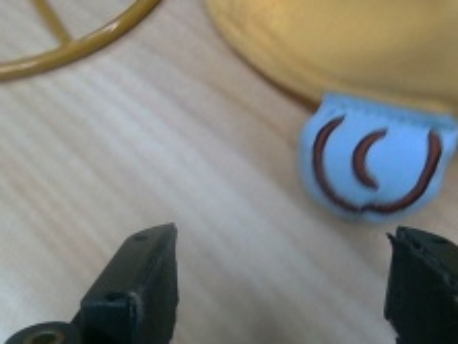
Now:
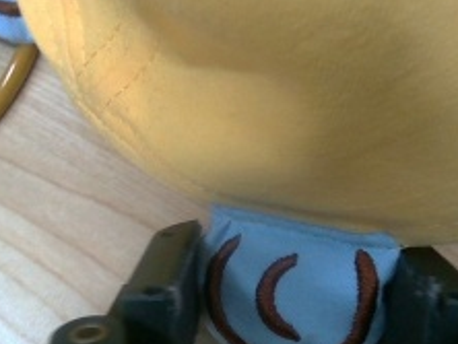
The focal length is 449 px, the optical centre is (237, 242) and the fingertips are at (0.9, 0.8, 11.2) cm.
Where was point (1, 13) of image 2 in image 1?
out of view
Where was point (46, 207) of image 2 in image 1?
[175, 84]
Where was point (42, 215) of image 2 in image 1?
[172, 89]
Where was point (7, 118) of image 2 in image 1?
[150, 16]
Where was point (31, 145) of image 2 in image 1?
[165, 38]
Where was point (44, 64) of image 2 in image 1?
out of view
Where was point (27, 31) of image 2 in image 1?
out of view
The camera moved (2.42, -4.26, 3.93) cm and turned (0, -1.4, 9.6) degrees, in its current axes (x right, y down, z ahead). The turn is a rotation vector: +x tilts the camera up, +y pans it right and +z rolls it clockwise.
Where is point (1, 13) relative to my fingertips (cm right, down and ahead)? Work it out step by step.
Same point in image 1: out of view, so can't triangulate
Depth ≈ 12.8 cm
Right of the camera = (x − centre x) × depth / focal length = (1 − 237) × 12.8 / 449 = -6.7 cm
Down from the camera = (y − centre y) × depth / focal length = (13 − 242) × 12.8 / 449 = -6.5 cm
Offset = (right, down, depth) − fingertips = (-6.7, -6.5, 12.8) − (0.9, 0.8, 11.2) = (-7.6, -7.3, 1.6) cm
Is that point where the fingertips would close? no
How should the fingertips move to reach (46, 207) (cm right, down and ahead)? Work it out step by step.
Same point in image 1: (175, 84)
Lens distortion: small
Corrected for the turn = (175, 84) rotated by (0, 1.4, -9.6) degrees = (161, 96)
Shift in x = 161 − 46 = 115 px
Pixels from centre = 161 − 237 = -76 px
Depth = (focal length × move right − pixels from centre × move ahead) / shift = (449 × 2.42 − (-76) × 3.93) / 115 = (1086.58 − (-298.68)) / 115 = 1385.26 / 115 = 12.0 cm
Right of the camera = (x − centre x) × depth / focal length = (46 − 237) × 12.0 / 449 = -5.1 cm
Down from the camera = (y − centre y) × depth / focal length = (207 − 242) × 12.0 / 449 = -0.9 cm
Offset = (right, down, depth) − fingertips = (-5.1, -0.9, 12.0) − (0.9, 0.8, 11.2) = (-6.0, -1.7, 0.8) cm
Is that point where the fingertips would close? no
